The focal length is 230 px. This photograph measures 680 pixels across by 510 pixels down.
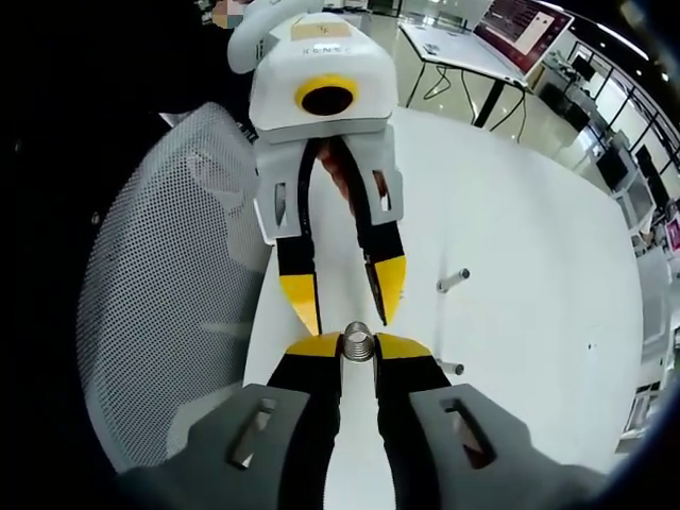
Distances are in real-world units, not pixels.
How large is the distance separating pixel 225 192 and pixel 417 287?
0.253 meters

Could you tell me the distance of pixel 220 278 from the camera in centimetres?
22.8

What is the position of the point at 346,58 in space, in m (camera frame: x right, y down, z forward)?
(0.000, -0.071, 0.063)

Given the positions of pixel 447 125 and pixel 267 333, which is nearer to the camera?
pixel 267 333

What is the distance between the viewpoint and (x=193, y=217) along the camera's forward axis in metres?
0.191

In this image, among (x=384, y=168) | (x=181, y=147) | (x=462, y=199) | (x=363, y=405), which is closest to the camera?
(x=384, y=168)

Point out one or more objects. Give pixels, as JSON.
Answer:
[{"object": "spring", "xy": [359, 338]}]

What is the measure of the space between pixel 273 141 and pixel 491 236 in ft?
1.111

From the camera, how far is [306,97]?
74 millimetres

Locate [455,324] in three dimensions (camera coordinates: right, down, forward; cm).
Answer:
(13.2, 9.5, 24.5)

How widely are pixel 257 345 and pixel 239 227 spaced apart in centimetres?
14.1

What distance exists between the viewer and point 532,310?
0.838ft

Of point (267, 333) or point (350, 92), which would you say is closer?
point (350, 92)

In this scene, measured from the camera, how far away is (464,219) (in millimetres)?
319

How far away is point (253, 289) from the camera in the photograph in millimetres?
277

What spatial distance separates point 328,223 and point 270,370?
0.197 m

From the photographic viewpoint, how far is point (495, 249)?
0.300 metres

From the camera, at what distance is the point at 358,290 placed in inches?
10.19
